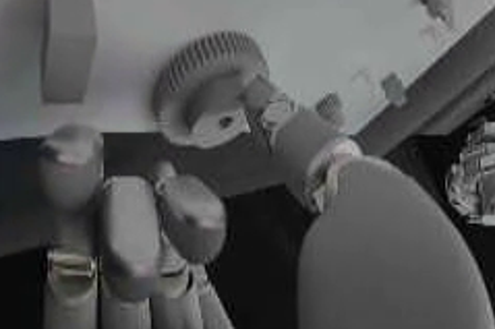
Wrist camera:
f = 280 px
Query: Check whether the width of the toothed gear is under 7.6 cm. Write 1 for yes and 0 for no.
Result: 1
Query: Please report the distance between the lens and the toothed gear. Report lengths in cm. Just the number.
Result: 11.7
